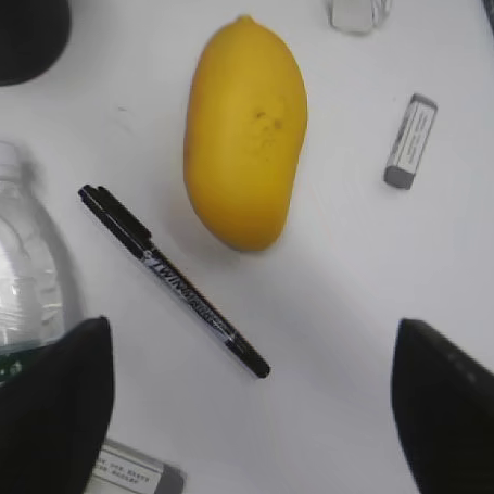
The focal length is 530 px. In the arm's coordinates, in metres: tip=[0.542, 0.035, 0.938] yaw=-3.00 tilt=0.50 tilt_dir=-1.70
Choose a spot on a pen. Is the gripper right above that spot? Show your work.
Pen: pixel (174, 280)
Going straight down, the gripper lands at: (201, 316)
Gap right in the picture ≈ -0.014 m
Gap up in the picture ≈ 0.019 m
Picture right, in the arm's axes = (cos(yaw), sin(yaw)) = (cos(-3.00), sin(-3.00)) = (-0.990, -0.141)
Picture up, in the arm's axes = (-sin(yaw), cos(yaw)) = (0.141, -0.990)
Move = gap right × picture right + gap up × picture up = -0.014 × (-0.990, -0.141) + 0.019 × (0.141, -0.990) = (0.017, -0.017) m
Goal = tip + move = (0.542, 0.035) + (0.017, -0.017) = (0.559, 0.018) m
Length of the move = √(0.017² + (-0.017)²) = 0.024 m
Lined up (within 0.02 m)? 0.024 ≥ 0.02, so no
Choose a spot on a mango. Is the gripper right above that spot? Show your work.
Mango: pixel (245, 130)
Going straight down, the gripper lands at: (201, 316)
Gap right in the picture ≈ 0.017 m
Gap up in the picture ≈ 0.089 m
Picture right, in the arm's axes = (cos(yaw), sin(yaw)) = (cos(-3.00), sin(-3.00)) = (-0.990, -0.141)
Picture up, in the arm's axes = (-sin(yaw), cos(yaw)) = (0.141, -0.990)
Move = gap right × picture right + gap up × picture up = 0.017 × (-0.990, -0.141) + 0.089 × (0.141, -0.990) = (-0.004, -0.091) m
Goal = tip + move = (0.542, 0.035) + (-0.004, -0.091) = (0.538, -0.056) m
Length of the move = √((-0.004)² + (-0.091)²) = 0.091 m
Lined up (within 0.02 m)? 0.091 ≥ 0.02, so no
